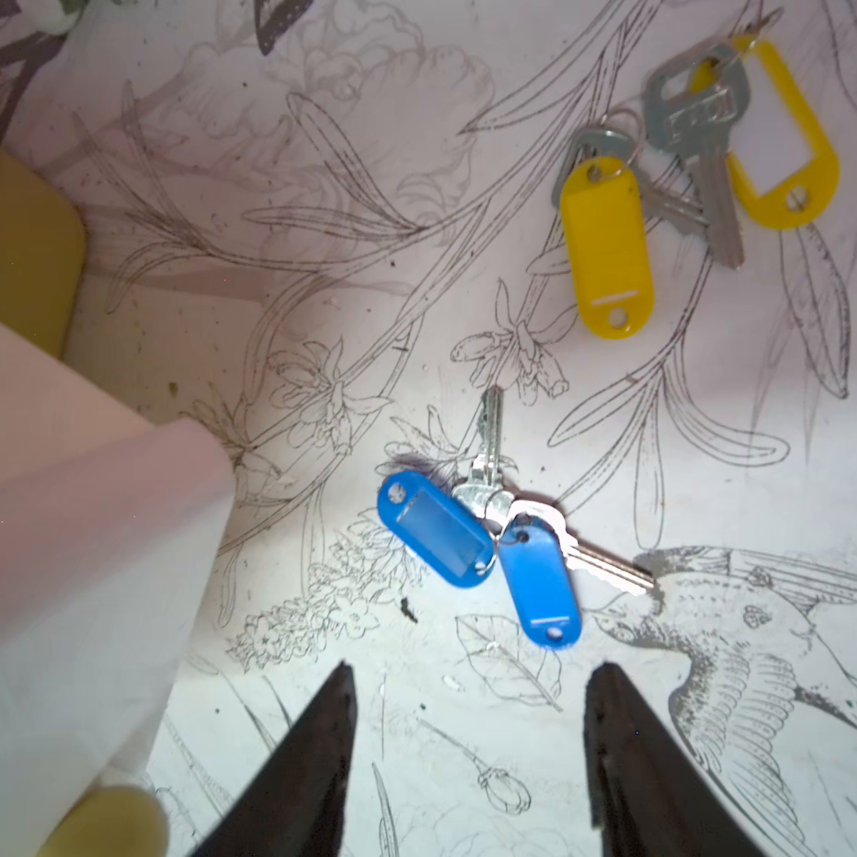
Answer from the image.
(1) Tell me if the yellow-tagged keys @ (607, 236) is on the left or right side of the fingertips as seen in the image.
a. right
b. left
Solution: a
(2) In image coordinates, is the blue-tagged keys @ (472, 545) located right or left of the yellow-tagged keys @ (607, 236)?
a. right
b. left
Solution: b
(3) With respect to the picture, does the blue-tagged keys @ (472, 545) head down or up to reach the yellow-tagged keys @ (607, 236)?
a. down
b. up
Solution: b
